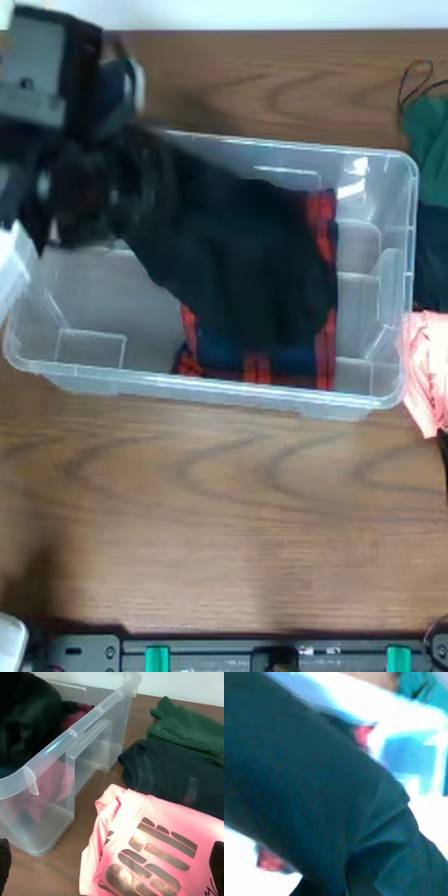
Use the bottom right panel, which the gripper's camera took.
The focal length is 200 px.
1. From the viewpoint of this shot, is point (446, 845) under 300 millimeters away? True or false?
False
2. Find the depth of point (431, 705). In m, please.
Approximately 0.429 meters
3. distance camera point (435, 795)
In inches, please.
Approximately 11.7 inches
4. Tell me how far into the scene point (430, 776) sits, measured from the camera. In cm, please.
Approximately 29.8 centimeters
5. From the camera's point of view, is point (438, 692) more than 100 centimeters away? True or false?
False
